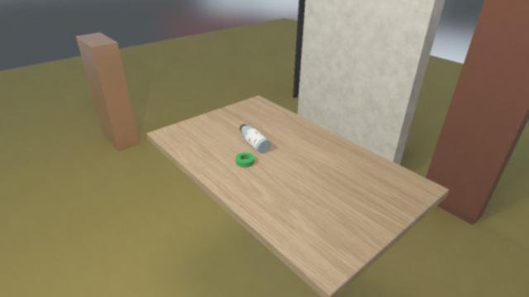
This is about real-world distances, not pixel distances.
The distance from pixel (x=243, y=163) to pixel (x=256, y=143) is 3.8 inches.
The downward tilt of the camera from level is 33°.
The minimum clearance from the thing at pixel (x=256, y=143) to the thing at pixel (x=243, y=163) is 1.0 inches.
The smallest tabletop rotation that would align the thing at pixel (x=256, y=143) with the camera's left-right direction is 59°.
